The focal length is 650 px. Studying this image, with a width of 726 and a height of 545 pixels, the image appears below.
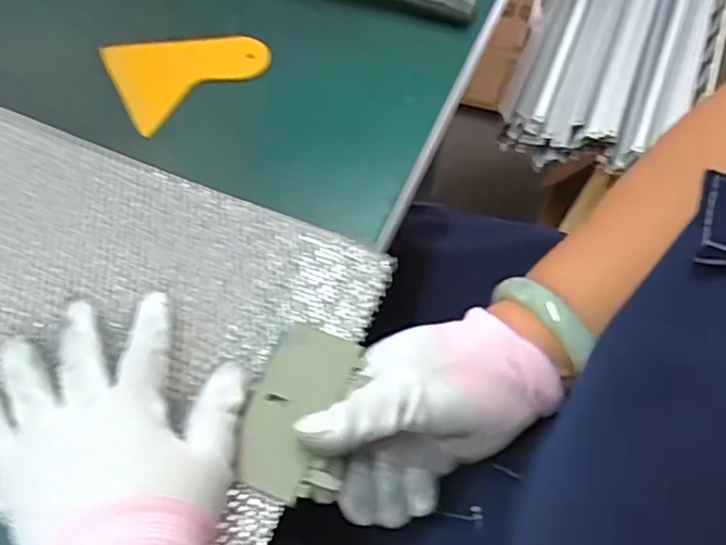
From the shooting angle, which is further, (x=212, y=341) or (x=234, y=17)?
(x=234, y=17)

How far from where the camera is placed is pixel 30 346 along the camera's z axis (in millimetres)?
333

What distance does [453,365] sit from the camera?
306mm

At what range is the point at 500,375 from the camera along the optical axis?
307mm

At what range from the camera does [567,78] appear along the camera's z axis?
75.9 cm

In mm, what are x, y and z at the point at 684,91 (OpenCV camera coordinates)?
(394, -221, 790)

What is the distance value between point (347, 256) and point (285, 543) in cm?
17.2

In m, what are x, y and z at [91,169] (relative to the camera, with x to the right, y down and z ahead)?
(-0.165, -0.062, 0.397)

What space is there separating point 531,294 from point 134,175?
0.244 metres

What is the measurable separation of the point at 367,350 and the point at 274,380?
5.1 cm

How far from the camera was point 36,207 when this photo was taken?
1.270ft

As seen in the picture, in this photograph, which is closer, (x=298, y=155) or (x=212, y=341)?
(x=212, y=341)

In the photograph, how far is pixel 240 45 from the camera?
1.482 feet

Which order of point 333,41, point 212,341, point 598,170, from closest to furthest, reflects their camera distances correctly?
1. point 212,341
2. point 333,41
3. point 598,170

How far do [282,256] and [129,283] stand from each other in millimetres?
87

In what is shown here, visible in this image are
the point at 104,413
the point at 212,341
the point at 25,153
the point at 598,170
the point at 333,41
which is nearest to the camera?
the point at 104,413

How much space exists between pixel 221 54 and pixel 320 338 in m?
0.224

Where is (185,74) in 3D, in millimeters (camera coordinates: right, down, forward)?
(-122, -135, 445)

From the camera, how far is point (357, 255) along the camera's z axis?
369mm

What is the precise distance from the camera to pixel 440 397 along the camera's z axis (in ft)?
0.999

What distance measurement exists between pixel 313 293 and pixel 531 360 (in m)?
0.124

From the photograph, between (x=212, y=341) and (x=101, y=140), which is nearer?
(x=212, y=341)

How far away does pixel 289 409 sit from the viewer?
32.7 centimetres
